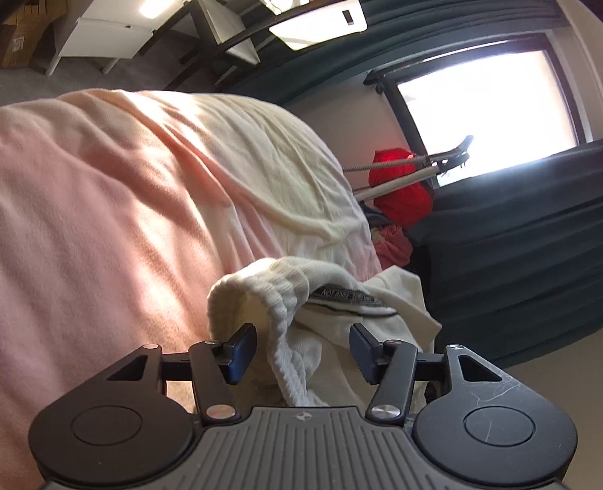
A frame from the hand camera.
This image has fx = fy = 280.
- When you look at this picture and think about how far things are from the camera, which would you say is nearer, the surface at (x=519, y=113) or the surface at (x=111, y=323)?
- the surface at (x=111, y=323)
- What's the camera depth reading for the surface at (x=69, y=182) in feet?
- about 0.4ft
- How far off is the surface at (x=468, y=64) from whoever took this picture in feet?
- about 3.9ft
- Of the surface at (x=154, y=119) and the surface at (x=515, y=264), which is a longer way from the camera?
- the surface at (x=515, y=264)
